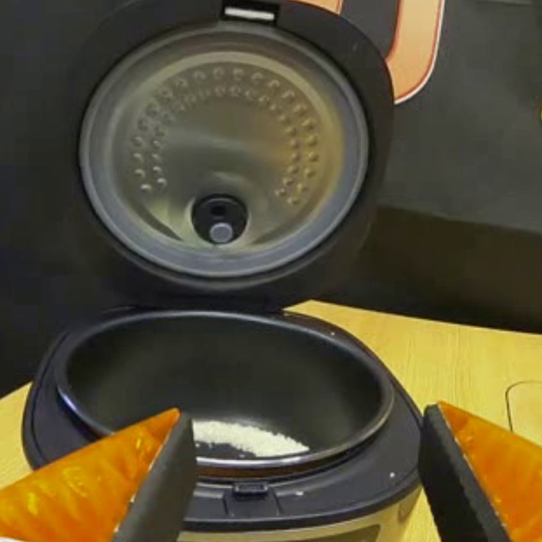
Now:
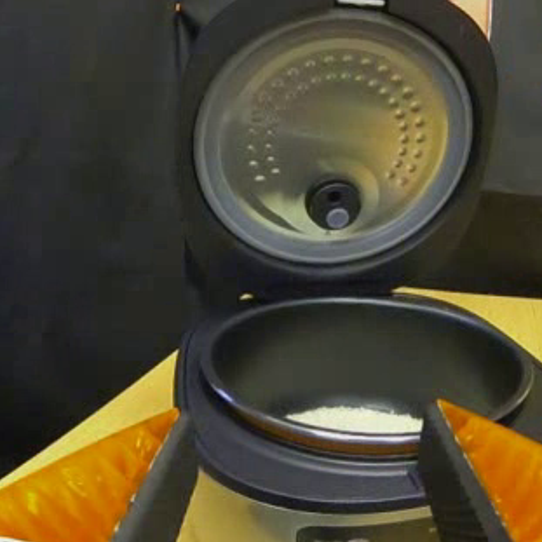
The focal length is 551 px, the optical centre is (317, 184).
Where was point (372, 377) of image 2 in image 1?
[235, 394]
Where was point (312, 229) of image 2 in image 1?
[197, 241]
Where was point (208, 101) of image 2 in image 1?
[94, 106]
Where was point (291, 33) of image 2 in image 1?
[181, 44]
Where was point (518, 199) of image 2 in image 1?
[450, 224]
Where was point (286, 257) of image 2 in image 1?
[171, 267]
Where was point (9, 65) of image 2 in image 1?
out of view
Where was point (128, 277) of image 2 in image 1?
[59, 273]
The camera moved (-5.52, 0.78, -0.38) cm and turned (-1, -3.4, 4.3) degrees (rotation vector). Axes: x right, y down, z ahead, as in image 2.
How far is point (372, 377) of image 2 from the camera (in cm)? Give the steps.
Match in image 1: (235, 394)
Lens distortion: too large to triangulate
Depth: about 35.9 cm
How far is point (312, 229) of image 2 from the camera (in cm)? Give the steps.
Match in image 1: (197, 241)
Lens distortion: too large to triangulate
Depth: about 38.4 cm
